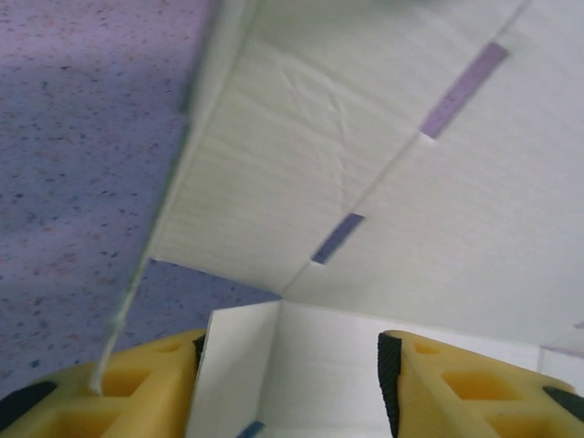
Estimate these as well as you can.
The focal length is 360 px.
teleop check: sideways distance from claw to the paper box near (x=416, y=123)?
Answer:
Right by 2.4 centimeters
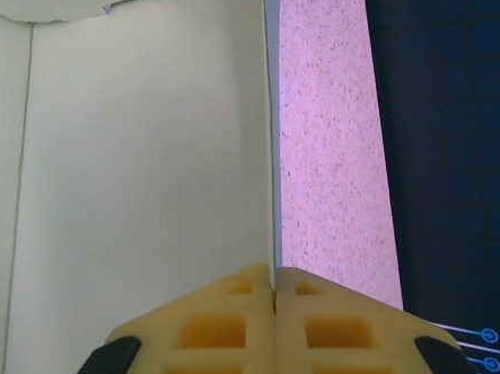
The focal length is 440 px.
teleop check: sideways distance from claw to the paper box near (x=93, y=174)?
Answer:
Left by 6.2 centimeters
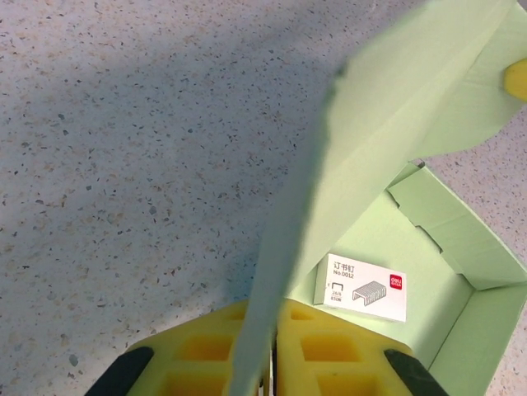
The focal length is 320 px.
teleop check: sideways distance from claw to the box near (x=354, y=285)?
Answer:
Right by 5.1 centimeters
